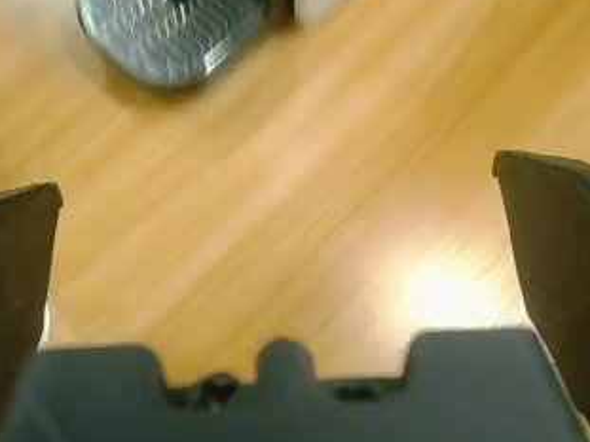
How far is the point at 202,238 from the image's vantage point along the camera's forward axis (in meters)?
0.283

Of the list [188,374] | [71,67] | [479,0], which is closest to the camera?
[188,374]

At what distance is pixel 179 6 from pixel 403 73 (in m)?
0.129

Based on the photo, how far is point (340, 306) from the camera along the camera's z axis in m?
0.279

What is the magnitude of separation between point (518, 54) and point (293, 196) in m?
0.161

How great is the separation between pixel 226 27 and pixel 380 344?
0.179m

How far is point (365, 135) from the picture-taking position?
0.309 meters

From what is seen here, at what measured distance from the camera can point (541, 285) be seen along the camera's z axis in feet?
0.347

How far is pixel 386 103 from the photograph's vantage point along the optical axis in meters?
0.317

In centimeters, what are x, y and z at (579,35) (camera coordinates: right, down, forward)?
(16.8, -11.0, 34.2)

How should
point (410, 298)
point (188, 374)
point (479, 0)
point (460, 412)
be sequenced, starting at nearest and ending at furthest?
point (460, 412), point (188, 374), point (410, 298), point (479, 0)

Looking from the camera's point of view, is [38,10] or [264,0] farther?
[38,10]

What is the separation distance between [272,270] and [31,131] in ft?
0.484

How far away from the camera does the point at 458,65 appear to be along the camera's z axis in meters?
0.329

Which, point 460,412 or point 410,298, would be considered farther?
point 410,298

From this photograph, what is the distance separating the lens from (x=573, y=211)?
9.5 centimetres

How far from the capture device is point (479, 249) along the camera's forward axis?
295 mm

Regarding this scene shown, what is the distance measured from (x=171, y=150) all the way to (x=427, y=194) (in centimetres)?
13.8

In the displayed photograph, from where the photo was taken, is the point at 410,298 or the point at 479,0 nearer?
the point at 410,298

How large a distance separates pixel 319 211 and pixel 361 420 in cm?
24.4

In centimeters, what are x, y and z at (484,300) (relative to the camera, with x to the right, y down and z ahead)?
(9.5, 4.0, 28.7)

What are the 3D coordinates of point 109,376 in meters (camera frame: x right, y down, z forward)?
(-0.018, 0.015, 0.054)

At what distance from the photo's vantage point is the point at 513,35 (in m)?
0.338
